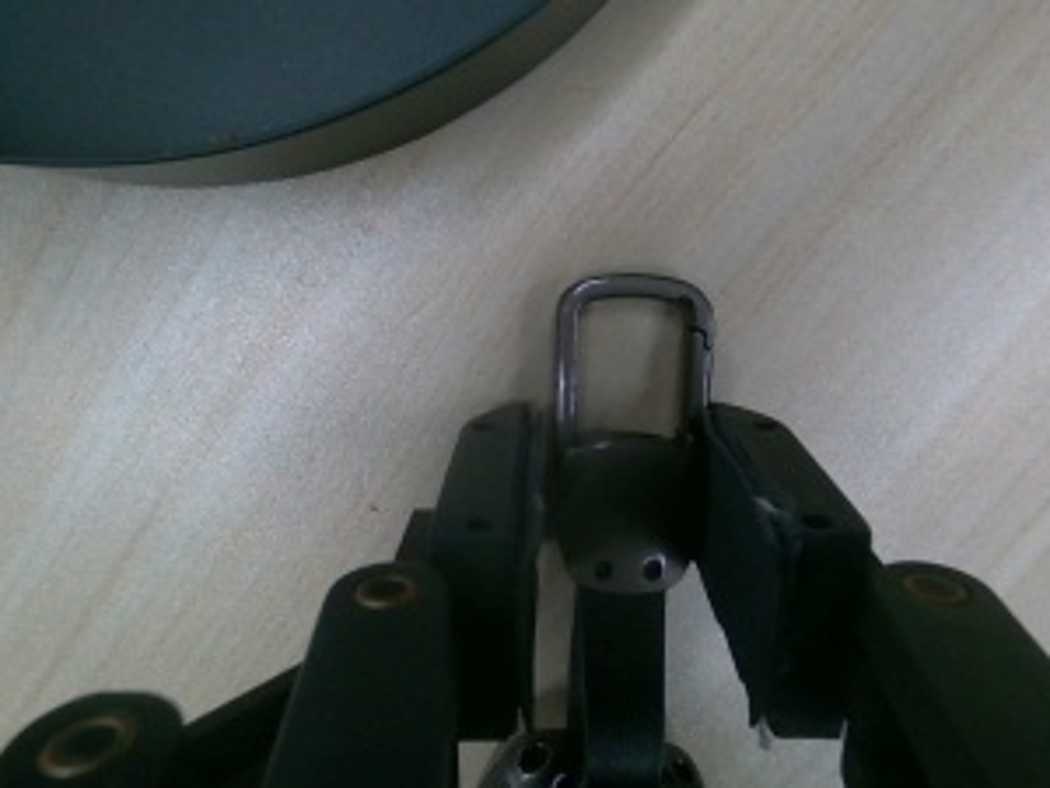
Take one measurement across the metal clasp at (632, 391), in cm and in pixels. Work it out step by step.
True size ≈ 4.2 cm
Endpoints: (626, 591), (637, 276)
Apparent size = √((637 - 626)² + (591 - 276)²) = 315 px
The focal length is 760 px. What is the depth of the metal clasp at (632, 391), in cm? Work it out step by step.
Depth = focal length · true size / apparent size = 760 · 4.2 / 315 = 10.1 cm
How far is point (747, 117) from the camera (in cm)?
10.1
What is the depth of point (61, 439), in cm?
10.3
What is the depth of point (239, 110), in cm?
9.5
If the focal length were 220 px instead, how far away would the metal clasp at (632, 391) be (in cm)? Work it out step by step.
Depth = focal length · true size / apparent size = 220 · 4.2 / 315 = 2.9 cm
